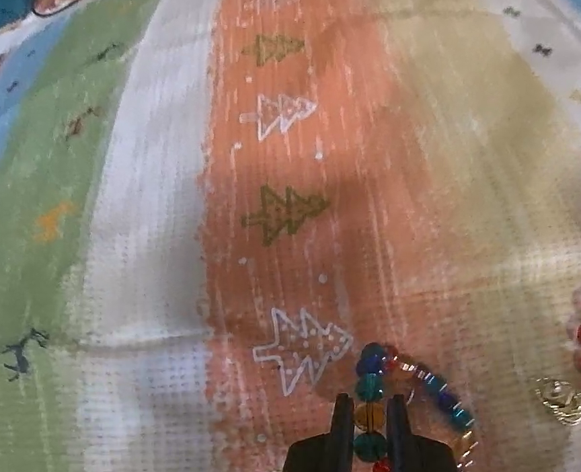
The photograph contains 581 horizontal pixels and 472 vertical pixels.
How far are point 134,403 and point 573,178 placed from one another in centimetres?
24.6

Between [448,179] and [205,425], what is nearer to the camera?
[205,425]

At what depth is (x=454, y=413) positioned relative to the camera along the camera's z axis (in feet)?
0.471

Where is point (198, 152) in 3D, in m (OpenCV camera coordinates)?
(-0.053, -0.048, 0.229)

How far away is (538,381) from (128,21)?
1.368 ft

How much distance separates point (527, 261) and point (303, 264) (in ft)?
0.340

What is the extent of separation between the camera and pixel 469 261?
0.173 metres

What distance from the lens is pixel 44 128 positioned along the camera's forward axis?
0.909 feet

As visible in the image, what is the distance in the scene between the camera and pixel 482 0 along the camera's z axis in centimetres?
28.7

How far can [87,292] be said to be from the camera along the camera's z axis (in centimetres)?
19.3

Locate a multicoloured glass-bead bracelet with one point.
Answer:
(416, 402)

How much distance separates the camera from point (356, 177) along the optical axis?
206 mm

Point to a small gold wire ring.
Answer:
(561, 399)

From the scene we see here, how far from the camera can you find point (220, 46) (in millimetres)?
278

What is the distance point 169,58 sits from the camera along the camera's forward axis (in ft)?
0.920

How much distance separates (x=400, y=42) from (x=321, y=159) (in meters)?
0.120

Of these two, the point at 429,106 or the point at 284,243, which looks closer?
the point at 284,243

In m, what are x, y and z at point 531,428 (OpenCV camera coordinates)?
(0.098, 0.077, 0.134)
